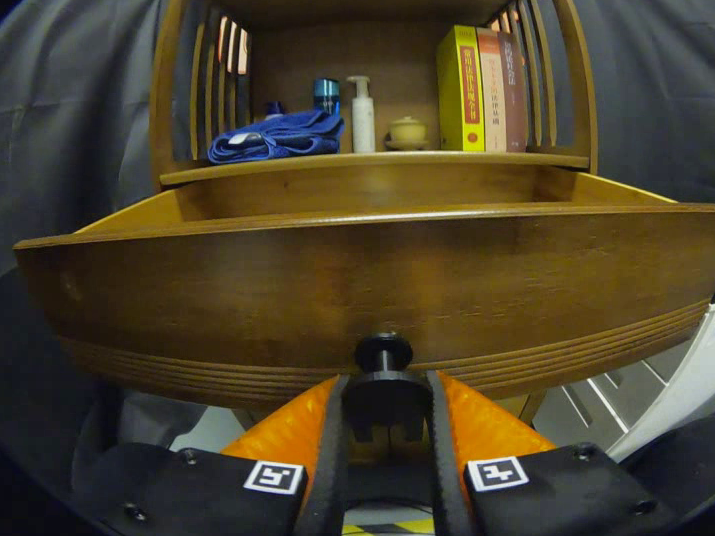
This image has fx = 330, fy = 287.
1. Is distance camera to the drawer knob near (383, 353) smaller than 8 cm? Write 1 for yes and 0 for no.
0
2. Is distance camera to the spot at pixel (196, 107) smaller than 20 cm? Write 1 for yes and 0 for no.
0
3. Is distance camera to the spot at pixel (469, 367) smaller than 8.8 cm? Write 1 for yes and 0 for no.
0
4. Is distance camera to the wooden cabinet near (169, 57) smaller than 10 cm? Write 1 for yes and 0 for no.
0
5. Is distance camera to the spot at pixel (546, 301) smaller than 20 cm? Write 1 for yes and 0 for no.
1
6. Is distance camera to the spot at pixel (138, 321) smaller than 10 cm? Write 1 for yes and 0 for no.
0
